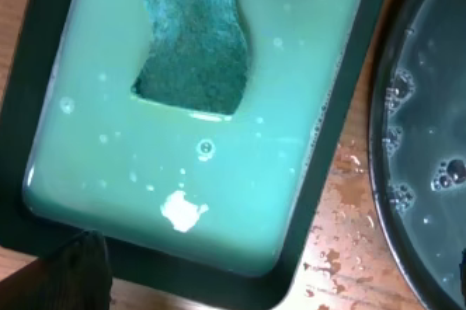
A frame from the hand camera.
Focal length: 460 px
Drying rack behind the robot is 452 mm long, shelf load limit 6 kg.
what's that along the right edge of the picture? It's a dark round container holding liquid with bubbles on it.
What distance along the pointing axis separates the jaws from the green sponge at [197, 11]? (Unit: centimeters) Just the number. 18.4
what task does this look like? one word cleaning
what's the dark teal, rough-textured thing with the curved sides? a sponge or scouring pad
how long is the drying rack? 452 mm
